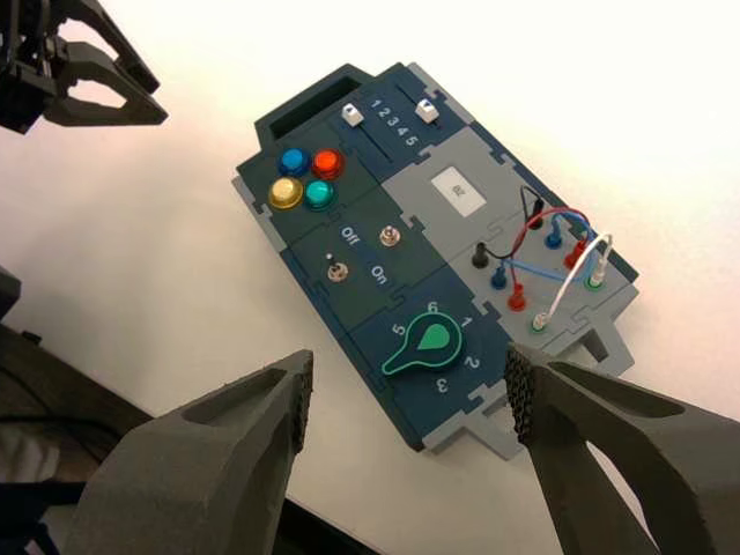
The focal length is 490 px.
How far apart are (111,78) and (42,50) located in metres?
0.040

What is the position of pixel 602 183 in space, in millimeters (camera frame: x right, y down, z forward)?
(236, -95, 489)

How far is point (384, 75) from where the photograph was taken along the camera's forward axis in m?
0.489

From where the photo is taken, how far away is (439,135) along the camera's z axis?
0.448 metres

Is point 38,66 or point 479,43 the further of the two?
point 479,43

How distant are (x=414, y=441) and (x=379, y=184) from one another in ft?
0.725

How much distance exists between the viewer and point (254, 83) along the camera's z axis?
0.631 meters

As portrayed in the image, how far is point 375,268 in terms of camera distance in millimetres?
409

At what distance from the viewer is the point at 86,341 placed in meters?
0.539

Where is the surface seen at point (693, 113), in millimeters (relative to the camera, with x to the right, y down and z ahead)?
(336, -170, 499)

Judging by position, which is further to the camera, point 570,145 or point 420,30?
point 420,30

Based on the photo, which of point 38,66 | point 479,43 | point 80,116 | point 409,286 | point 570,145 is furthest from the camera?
point 479,43

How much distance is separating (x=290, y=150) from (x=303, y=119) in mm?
66

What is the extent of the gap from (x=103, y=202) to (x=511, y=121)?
49.4 cm

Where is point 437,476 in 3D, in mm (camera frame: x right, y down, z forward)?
(58, 171, 418)

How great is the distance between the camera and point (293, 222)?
0.442 m

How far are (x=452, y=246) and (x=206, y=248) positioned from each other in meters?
0.291

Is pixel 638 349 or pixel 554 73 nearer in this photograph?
pixel 638 349

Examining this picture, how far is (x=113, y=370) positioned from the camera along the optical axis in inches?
20.40

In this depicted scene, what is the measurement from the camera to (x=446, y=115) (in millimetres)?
457

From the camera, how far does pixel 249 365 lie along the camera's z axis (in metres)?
0.490

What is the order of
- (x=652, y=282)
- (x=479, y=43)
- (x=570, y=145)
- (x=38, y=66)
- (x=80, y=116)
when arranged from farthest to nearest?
(x=479, y=43) → (x=570, y=145) → (x=652, y=282) → (x=80, y=116) → (x=38, y=66)

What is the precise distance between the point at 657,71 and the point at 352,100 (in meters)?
0.338
